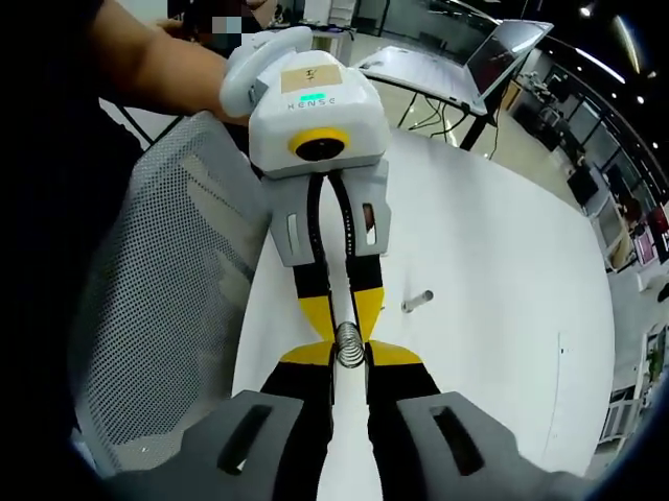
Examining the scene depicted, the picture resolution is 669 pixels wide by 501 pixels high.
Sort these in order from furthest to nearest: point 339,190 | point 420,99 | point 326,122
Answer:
point 420,99 → point 339,190 → point 326,122

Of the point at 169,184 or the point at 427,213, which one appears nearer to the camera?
the point at 169,184

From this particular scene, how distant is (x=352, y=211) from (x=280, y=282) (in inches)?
6.34

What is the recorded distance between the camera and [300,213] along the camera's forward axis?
138 millimetres

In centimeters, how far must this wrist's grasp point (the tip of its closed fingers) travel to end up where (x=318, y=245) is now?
6.9

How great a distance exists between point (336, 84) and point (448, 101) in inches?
13.88

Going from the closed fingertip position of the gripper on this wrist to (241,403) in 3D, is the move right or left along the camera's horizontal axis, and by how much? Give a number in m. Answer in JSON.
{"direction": "left", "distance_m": 0.035}

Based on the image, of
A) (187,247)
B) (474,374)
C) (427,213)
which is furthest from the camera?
(427,213)

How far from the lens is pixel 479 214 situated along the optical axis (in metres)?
0.37

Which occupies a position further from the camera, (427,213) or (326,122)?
(427,213)

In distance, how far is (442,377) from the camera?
0.747 ft

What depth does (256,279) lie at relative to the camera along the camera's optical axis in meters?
0.26

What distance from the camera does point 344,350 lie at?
0.12 m

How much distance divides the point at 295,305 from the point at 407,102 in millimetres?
2547

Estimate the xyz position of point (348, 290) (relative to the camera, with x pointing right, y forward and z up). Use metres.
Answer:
(0.007, 0.269, -0.053)

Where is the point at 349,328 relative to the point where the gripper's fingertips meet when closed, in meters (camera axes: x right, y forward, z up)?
(0.000, 0.010, 0.010)

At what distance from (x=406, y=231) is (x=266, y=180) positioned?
237mm

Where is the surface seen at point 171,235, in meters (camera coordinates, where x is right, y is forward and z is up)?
(-0.166, 0.168, 0.012)

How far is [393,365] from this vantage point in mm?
80

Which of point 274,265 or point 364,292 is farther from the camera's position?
point 274,265

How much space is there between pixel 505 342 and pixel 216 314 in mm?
416

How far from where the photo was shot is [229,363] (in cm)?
23.4

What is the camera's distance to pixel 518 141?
251.5cm

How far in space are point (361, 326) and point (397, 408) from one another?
0.09m

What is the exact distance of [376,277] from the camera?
5.73 inches

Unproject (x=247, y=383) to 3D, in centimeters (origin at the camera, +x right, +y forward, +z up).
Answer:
(-10.8, 20.0, -15.5)

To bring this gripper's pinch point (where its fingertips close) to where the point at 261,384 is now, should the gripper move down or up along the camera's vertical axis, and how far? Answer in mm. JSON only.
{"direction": "down", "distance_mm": 93}
